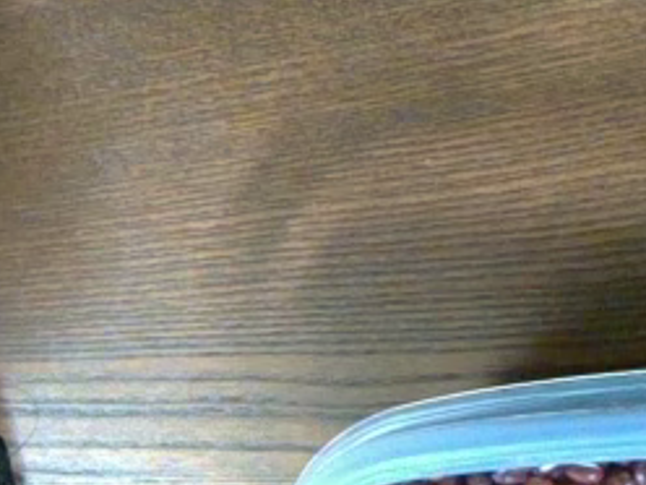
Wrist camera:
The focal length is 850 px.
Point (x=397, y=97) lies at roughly 210 millimeters from the camera.
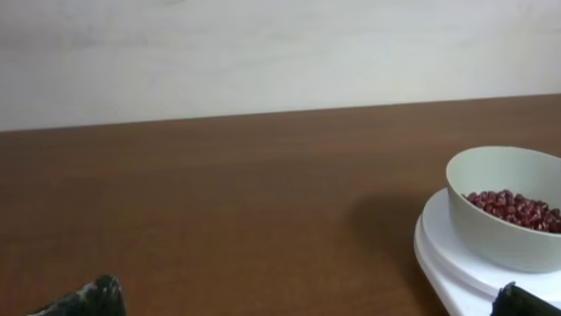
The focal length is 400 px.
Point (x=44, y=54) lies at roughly 556 millimeters from the camera.
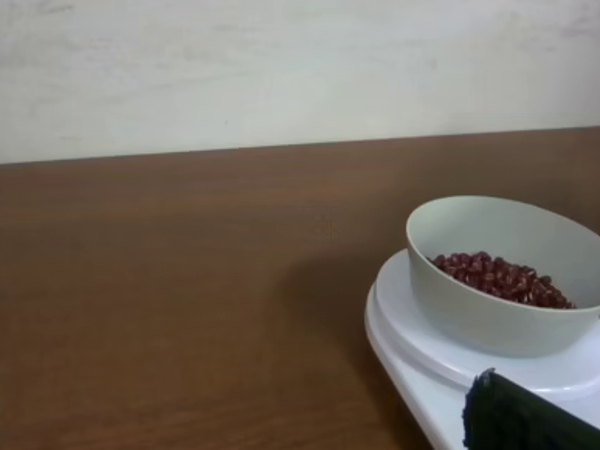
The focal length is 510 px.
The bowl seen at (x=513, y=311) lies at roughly 264 millimeters from the camera.
